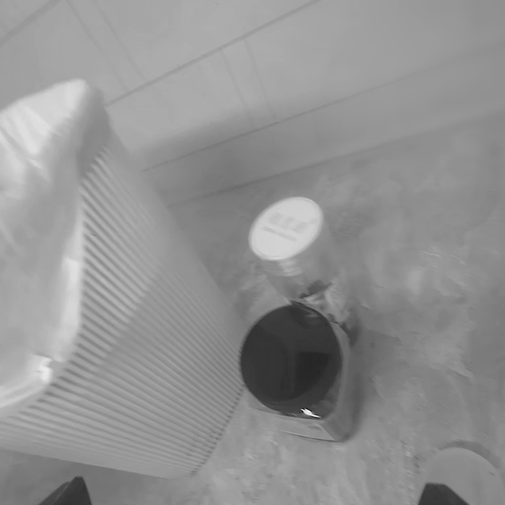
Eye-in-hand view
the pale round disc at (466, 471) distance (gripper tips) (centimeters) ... 26.8
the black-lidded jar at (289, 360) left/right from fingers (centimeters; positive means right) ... 2.8
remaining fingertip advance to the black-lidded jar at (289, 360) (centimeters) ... 17.2
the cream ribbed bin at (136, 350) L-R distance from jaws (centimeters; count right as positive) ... -9.2
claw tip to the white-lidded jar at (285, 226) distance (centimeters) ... 21.2
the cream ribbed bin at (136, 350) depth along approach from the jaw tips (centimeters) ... 16.1
